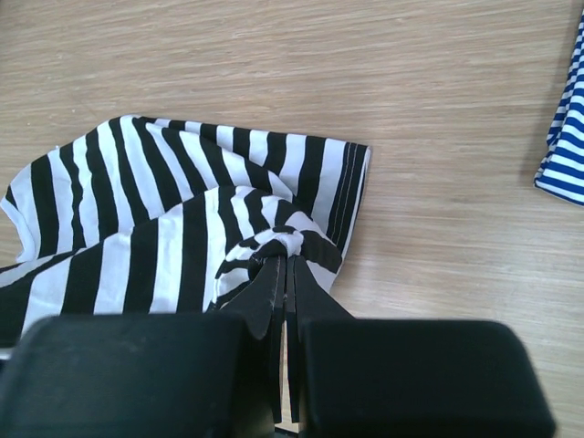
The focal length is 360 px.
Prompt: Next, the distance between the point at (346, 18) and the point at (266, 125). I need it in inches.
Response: 4.5 inches

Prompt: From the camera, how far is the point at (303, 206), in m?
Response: 0.317 metres

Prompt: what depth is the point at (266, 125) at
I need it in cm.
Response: 33.6 centimetres

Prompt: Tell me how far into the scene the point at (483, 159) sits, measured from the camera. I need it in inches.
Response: 10.7 inches

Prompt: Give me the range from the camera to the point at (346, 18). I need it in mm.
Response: 308 millimetres

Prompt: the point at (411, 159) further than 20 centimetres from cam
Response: Yes

